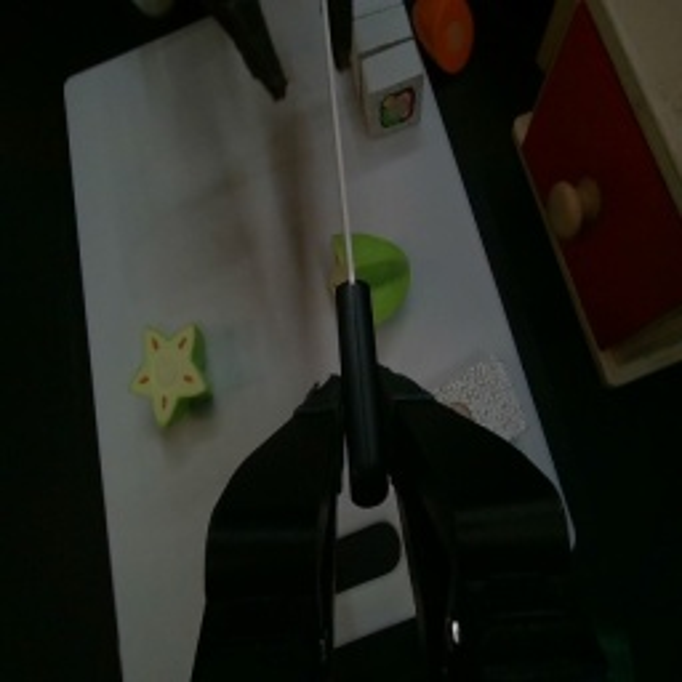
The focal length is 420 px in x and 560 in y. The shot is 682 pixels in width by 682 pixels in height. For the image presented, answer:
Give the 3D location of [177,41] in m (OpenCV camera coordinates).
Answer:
(-0.132, -0.182, 0.335)

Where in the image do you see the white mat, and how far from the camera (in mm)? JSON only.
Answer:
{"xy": [161, 203], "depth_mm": 303}

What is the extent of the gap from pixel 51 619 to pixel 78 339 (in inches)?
5.33

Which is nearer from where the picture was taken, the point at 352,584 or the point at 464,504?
the point at 464,504

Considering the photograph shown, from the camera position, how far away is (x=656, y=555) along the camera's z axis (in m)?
0.231

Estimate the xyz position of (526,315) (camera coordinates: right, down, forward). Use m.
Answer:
(0.117, -0.013, 0.263)

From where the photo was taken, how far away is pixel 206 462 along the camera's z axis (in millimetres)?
265

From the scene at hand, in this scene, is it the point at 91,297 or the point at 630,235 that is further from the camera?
the point at 91,297

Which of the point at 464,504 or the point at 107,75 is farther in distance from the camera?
the point at 107,75

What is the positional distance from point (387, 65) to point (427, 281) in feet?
0.345

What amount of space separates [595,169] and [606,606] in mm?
179

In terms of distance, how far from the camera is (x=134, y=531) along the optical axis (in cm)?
26.3

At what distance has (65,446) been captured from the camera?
27.8cm

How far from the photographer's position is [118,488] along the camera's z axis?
269 millimetres

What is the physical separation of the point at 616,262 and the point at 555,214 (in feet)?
0.114

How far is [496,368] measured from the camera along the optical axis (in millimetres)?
236

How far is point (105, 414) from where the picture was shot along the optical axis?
0.277m

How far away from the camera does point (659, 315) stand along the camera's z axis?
19.5cm
